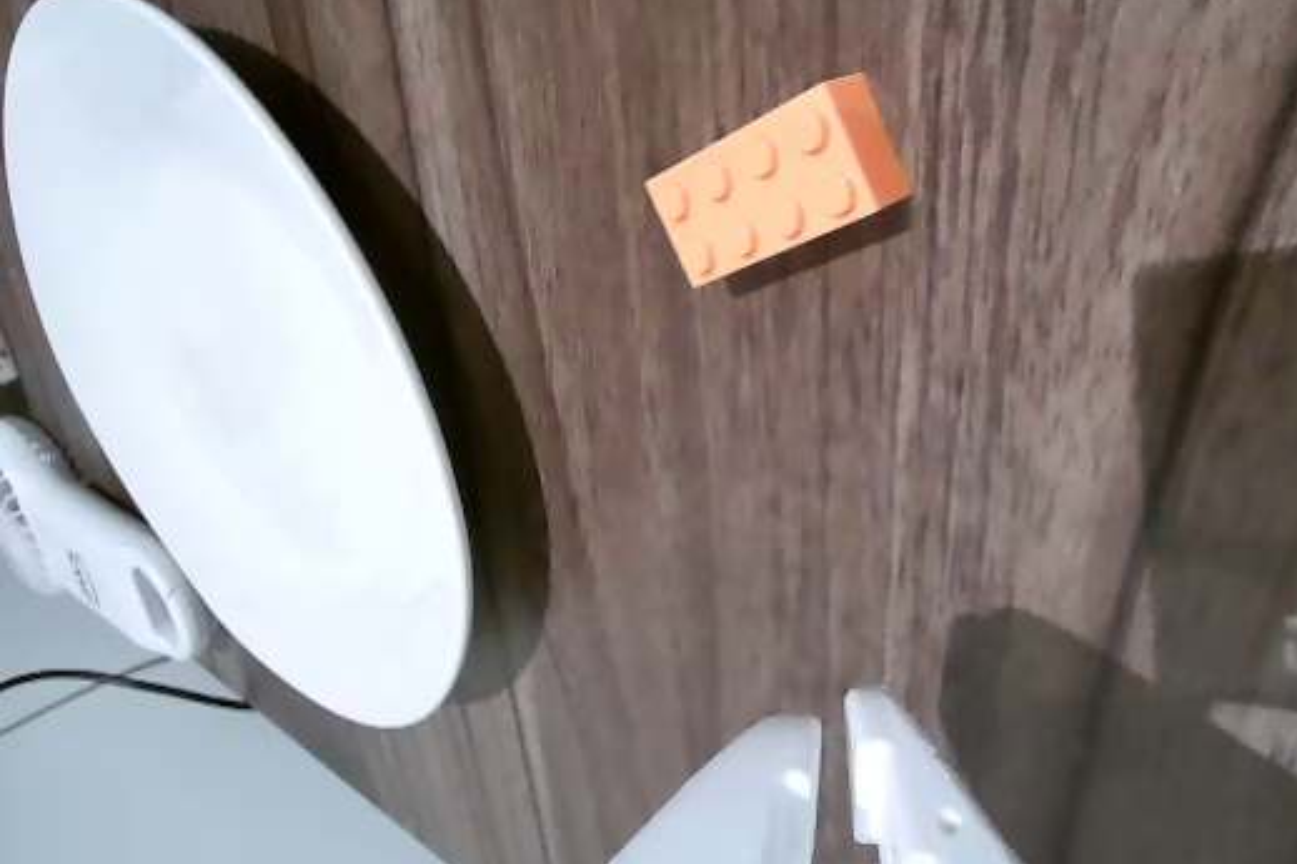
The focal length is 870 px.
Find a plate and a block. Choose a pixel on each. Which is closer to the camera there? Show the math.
Plate: at (219, 324), depth ≈ 24.0 cm
Block: at (815, 166), depth ≈ 10.8 cm
Compare the depths: 10.8 < 24.0
Closer to the camera: block
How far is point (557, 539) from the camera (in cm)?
19.1
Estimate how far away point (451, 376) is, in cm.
19.3
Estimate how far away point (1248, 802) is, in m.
0.11
